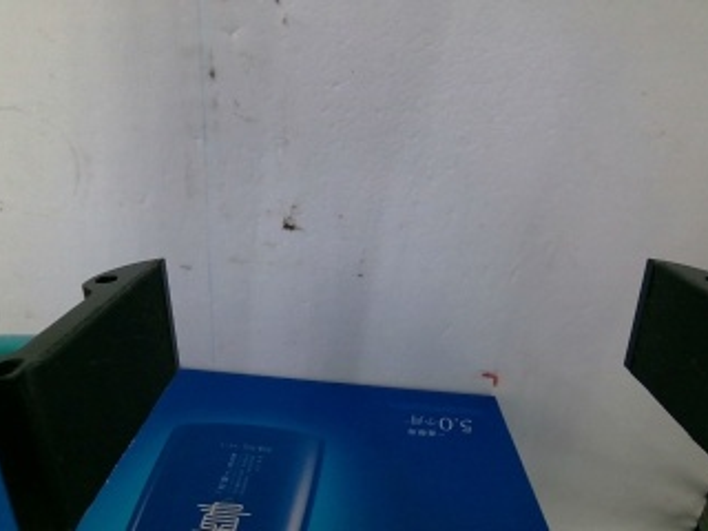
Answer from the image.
Is point (321, 501) more distant from the camera than 8 cm?
yes
So how far away from us is point (355, 65) in this picture?
about 21.1 cm
What's the range from the camera to point (423, 275)?
about 24.3 cm
farther from camera: point (706, 381) or point (660, 448)?
point (660, 448)
From where this photo was taken, how far away is point (368, 421)?
about 23.4 cm
